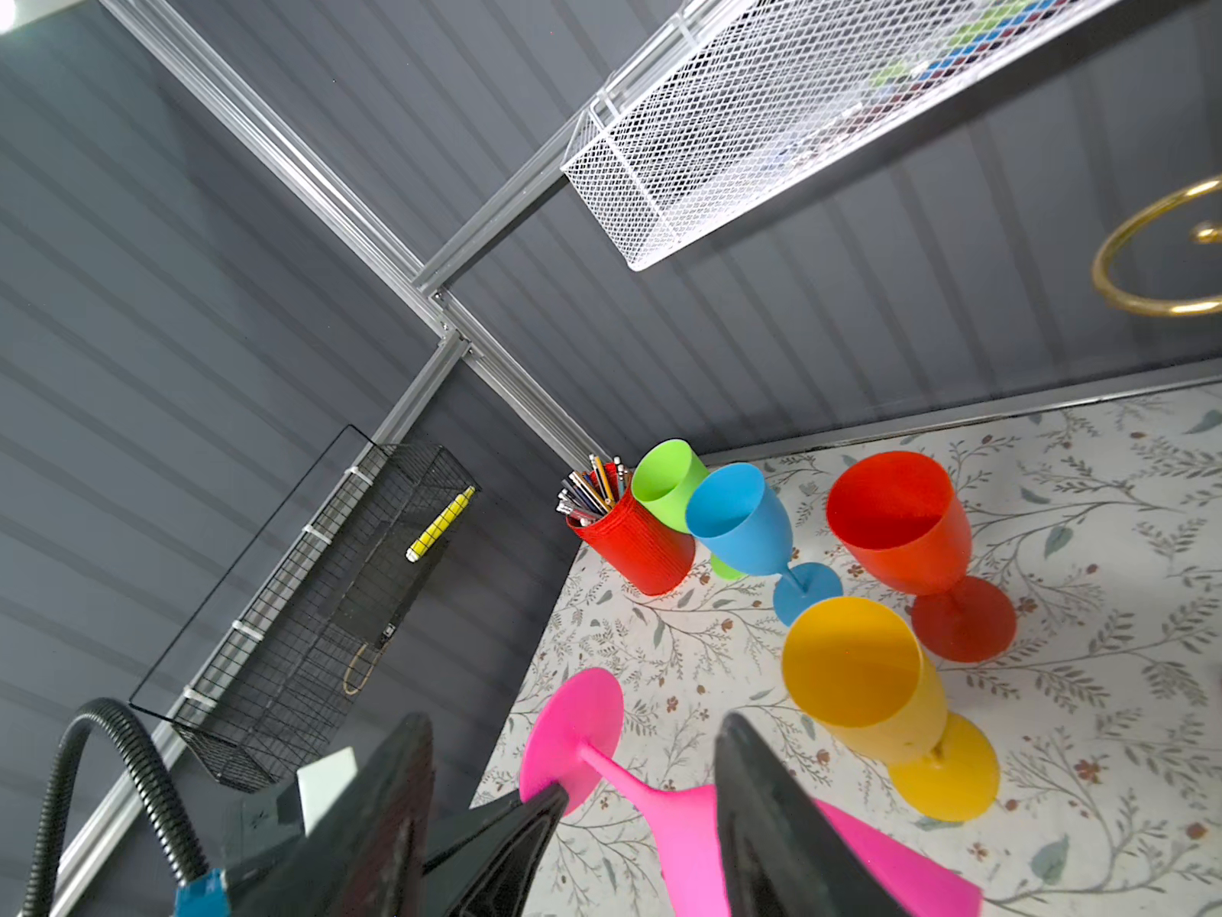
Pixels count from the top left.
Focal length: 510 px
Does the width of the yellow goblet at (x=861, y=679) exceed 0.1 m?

no

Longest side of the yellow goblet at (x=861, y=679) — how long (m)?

0.183 m

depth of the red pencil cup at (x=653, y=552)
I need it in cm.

66.1 cm

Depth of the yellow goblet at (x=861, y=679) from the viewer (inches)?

14.8 in

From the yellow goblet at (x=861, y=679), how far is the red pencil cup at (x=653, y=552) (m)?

0.307 m

